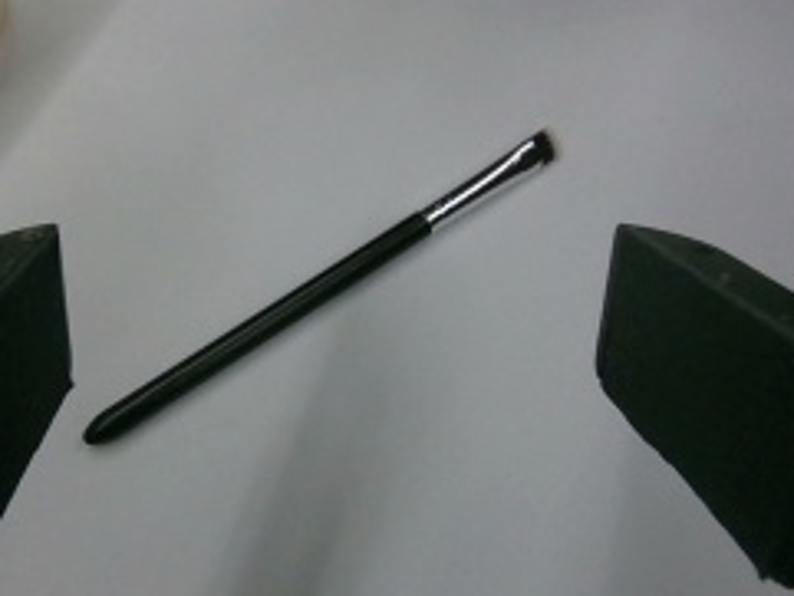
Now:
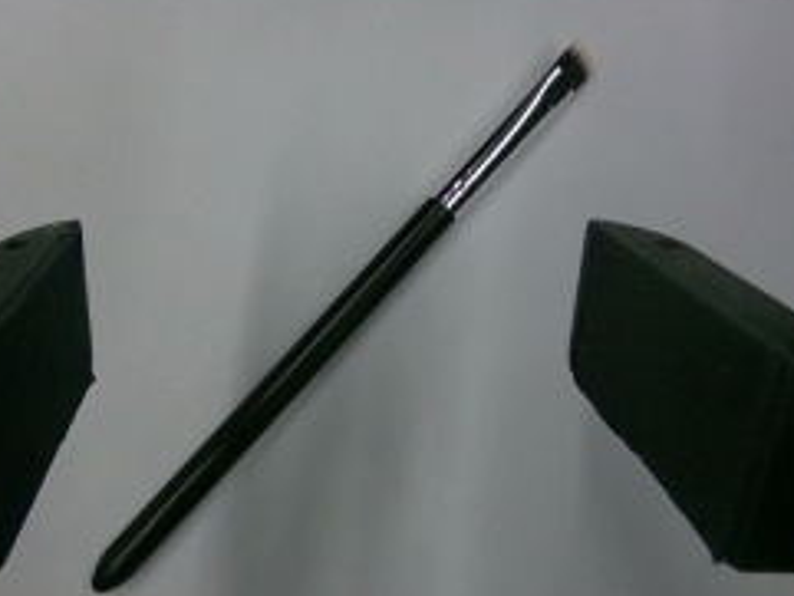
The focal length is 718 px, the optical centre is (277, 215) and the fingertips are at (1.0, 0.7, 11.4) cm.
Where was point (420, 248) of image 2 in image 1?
[400, 244]
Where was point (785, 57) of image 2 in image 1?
[715, 170]
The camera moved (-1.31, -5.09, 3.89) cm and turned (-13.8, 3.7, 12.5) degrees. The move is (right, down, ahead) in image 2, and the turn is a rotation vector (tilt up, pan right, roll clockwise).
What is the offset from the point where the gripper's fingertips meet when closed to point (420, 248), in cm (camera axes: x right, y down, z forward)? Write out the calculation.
Same point in image 1: (400, 244)
Lens distortion: small
Corrected for the turn = (400, 244) rotated by (13.8, -3.7, -12.5) degrees = (340, 48)
Parallax in y = 48 − 248 = -200 px
Pixels from centre = 48 − 215 = -167 px
Depth = (focal length × move down − pixels from centre × move ahead) / parallax = (718 × (-5.09) − (-167) × 3.89) / (-200) = (-3654.62 − (-649.63)) / (-200) = -3004.99 / (-200) = 15.0 cm
Right of the camera = (x − centre x) × depth / focal length = (420 − 277) × 15.0 / 718 = 3.0 cm
Down from the camera = (y − centre y) × depth / focal length = (248 − 215) × 15.0 / 718 = 0.7 cm
From the fingertips = (right, down, depth) − fingertips = (3.0, 0.7, 15.0) − (1.0, 0.7, 11.4) = (2.0, 0.0, 3.6) cm
Between the fingers? no
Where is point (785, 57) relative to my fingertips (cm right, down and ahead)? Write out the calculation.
Same point in image 1: (715, 170)
Lens distortion: small
Corrected for the turn = (715, 170) rotated by (13.8, -3.7, -12.5) degrees = (639, -97)
Parallax in y = -97 − 57 = -154 px
Pixels from centre = -97 − 215 = -312 px
Depth = (focal length × move down − pixels from centre × move ahead) / parallax = (718 × (-5.09) − (-312) × 3.89) / (-154) = (-3654.62 − (-1213.68)) / (-154) = -2440.94 / (-154) = 15.9 cm
Right of the camera = (x − centre x) × depth / focal length = (785 − 277) × 15.9 / 718 = 11.2 cm
Down from the camera = (y − centre y) × depth / focal length = (57 − 215) × 15.9 / 718 = -3.5 cm
From the fingertips = (right, down, depth) − fingertips = (11.2, -3.5, 15.9) − (1.0, 0.7, 11.4) = (10.2, -4.2, 4.5) cm
Between the fingers? no
